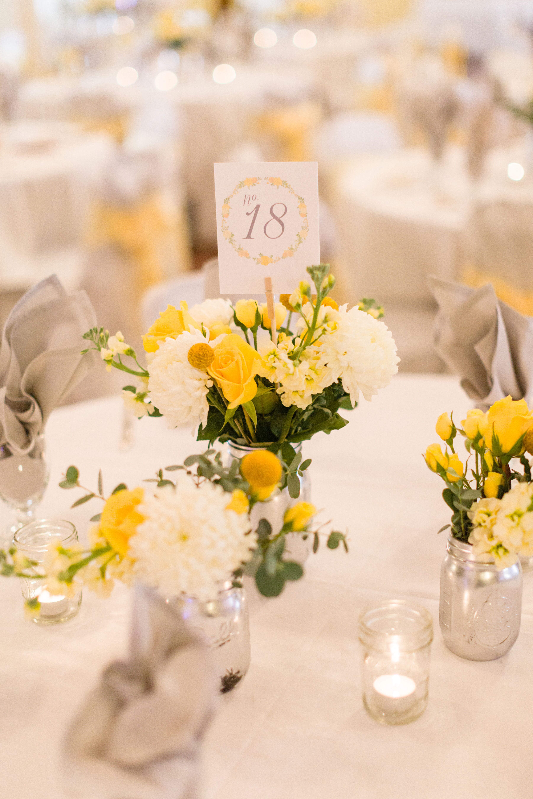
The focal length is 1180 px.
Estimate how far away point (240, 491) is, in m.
1.010
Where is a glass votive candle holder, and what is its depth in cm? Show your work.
Location: (395, 660)
Opposite edges: (394, 722), (395, 599)
Span in the image = sqrt((395 - 394)^2 + (722 - 599)^2) = 123 px
Physical span: about 11.4 cm
Distance = focal length * physical span / span in the image = 1180 * 11.4 / 123 = 109.4 cm
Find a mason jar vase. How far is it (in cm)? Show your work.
Location: (479, 604)
Opposite edges: (463, 542), (490, 658)
Span in the image = sqrt((490 - 463)^2 + (658 - 542)^2) = 119 px
Physical span: about 11.7 cm
Distance = focal length * physical span / span in the image = 1180 * 11.7 / 119 = 116.0 cm
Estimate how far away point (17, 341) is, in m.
1.393
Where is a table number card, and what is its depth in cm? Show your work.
Location: (265, 225)
Opposite edges: (257, 292), (273, 163)
Span in the image = sqrt((273 - 257)^2 + (292 - 163)^2) = 130 px
Physical span: about 13.2 cm
Distance = focal length * physical span / span in the image = 1180 * 13.2 / 130 = 119.8 cm
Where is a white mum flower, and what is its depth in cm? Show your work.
Location: (189, 540)
Opposite edges: (135, 570), (247, 514)
Span in the image = sqrt((247 - 135)^2 + (570 - 514)^2) = 125 px
Physical span: about 10.3 cm
Distance = focal length * physical span / span in the image = 1180 * 10.3 / 125 = 97.2 cm
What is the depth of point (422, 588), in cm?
131.0
